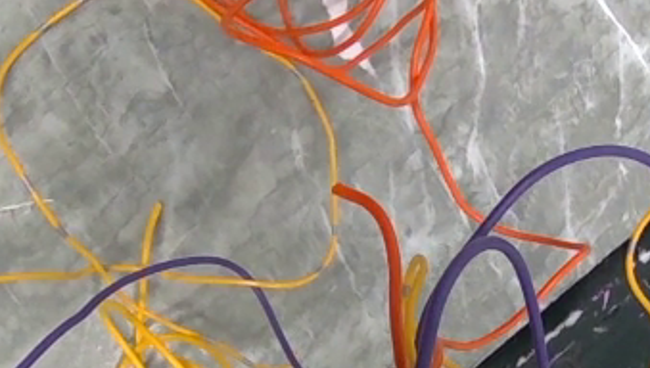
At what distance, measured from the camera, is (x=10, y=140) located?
22.9 centimetres

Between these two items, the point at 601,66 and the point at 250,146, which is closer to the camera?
the point at 250,146

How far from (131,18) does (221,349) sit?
0.313 ft

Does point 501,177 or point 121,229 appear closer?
point 121,229

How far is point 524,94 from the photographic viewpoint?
273 mm

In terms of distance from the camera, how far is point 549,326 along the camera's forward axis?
11.28 inches

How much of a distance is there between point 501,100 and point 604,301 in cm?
8.6

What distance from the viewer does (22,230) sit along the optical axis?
0.759ft

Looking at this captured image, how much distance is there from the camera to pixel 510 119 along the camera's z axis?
0.893ft

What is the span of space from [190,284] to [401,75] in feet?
0.292

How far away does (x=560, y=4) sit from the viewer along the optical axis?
27.4cm

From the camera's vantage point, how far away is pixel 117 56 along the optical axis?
9.24 inches

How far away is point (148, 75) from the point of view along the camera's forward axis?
0.237 metres

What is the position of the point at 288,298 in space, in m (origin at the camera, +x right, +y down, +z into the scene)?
(-0.010, 0.035, 0.256)

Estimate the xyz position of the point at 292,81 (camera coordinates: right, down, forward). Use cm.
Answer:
(-0.8, -2.9, 24.9)

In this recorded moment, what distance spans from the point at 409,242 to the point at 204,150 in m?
0.070

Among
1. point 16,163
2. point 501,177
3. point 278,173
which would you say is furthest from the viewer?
point 501,177
